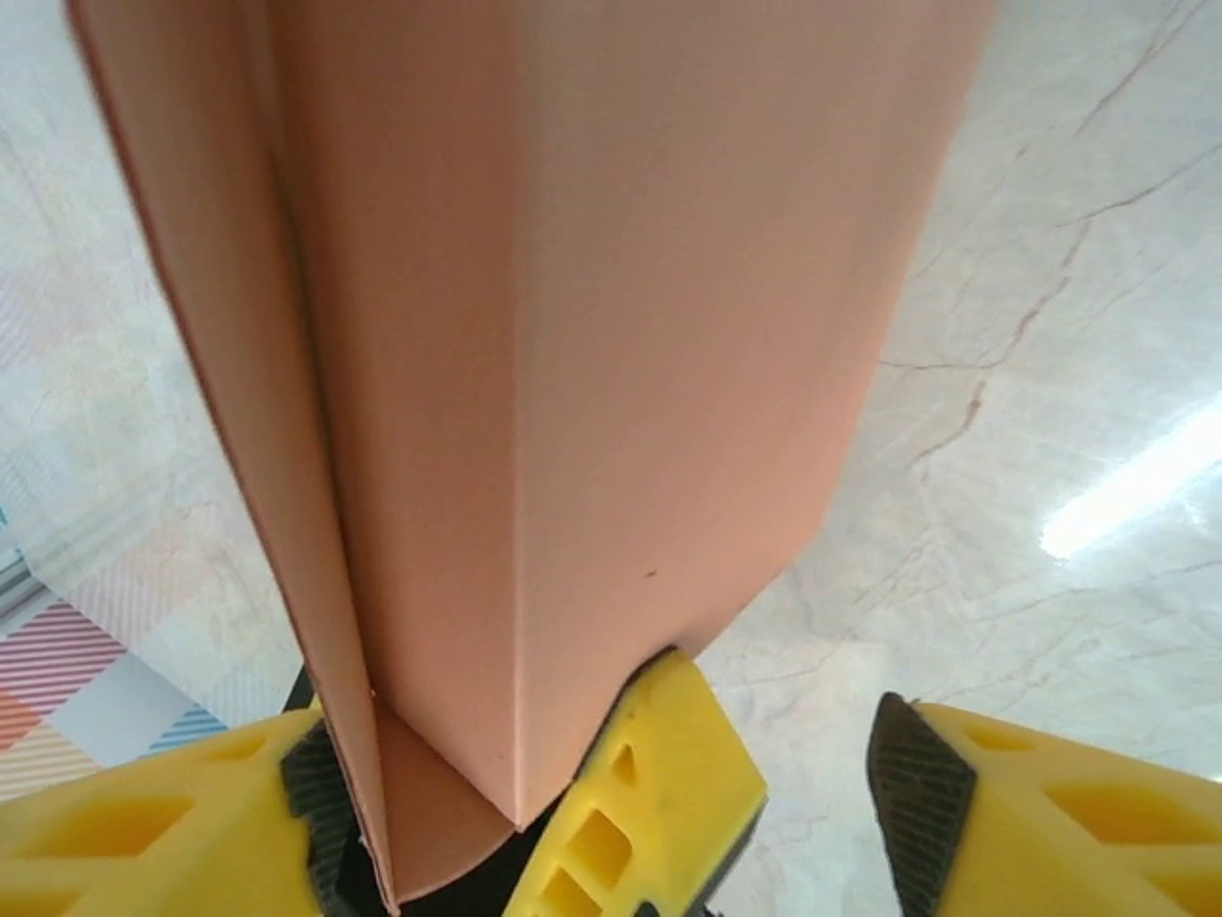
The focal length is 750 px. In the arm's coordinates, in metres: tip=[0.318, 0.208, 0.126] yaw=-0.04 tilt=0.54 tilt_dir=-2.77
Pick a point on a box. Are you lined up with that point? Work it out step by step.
Box: at (573, 383)
Going straight down, the gripper lands at: (742, 527)
Offset right in the image ≈ -0.008 m
Offset up in the image ≈ 0.046 m
Image right, in the arm's axes = (cos(yaw), sin(yaw)) = (cos(-0.04), sin(-0.04)) = (0.999, -0.040)
Image up, in the arm's axes = (-sin(yaw), cos(yaw)) = (0.040, 0.999)
Move = offset right · image right + offset up · image up = -0.008 · (0.999, -0.040) + 0.046 · (0.040, 0.999) = (-0.006, 0.046) m
Target = tip + move = (0.318, 0.208) + (-0.006, 0.046) = (0.312, 0.254) m
Length of the move = √((-0.006)² + 0.046²) = 0.046 m
Lined up (within 0.02 m)? 0.046 ≥ 0.02, so no
